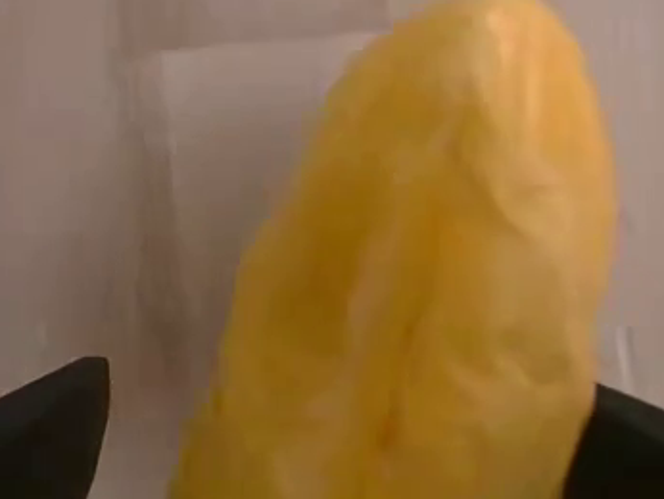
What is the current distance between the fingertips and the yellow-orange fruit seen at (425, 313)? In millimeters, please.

42 millimeters

